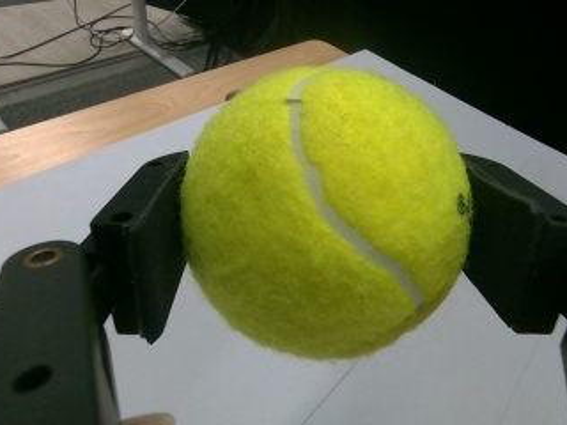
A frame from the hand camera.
Estimate the camera's range to point 482,388.
1: 494 millimeters
2: 140 millimeters
3: 263 millimeters
4: 75 millimeters

3

In terms of distance to the camera, which is greater: point 135,160 or point 16,266?
1: point 135,160
2: point 16,266

1

distance camera point 387,401
1: 167 millimeters
2: 113 millimeters
3: 248 millimeters

3

Report the point-to-point distance between point 387,401 and point 16,266.
1: 61 millimeters
2: 31 millimeters
3: 241 millimeters
4: 121 millimeters

3

Point 372,289 is it farther from camera than point 32,172?
1: No
2: Yes

1

